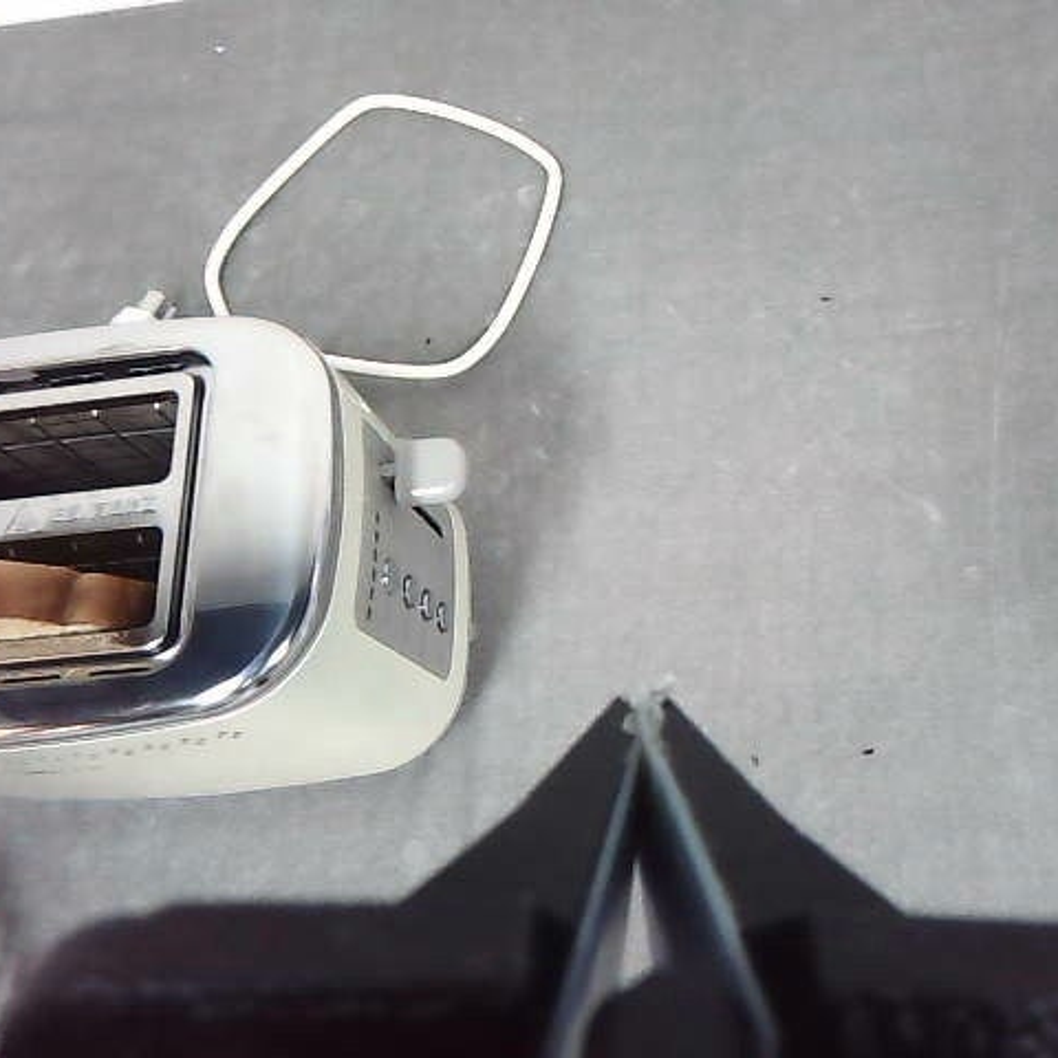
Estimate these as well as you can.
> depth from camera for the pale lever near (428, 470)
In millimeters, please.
387 mm
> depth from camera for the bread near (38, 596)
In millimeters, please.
308 mm
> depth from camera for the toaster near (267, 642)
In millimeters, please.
326 mm
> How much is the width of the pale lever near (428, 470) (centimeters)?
3.2 cm
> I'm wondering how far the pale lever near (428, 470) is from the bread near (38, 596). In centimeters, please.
13.6 cm
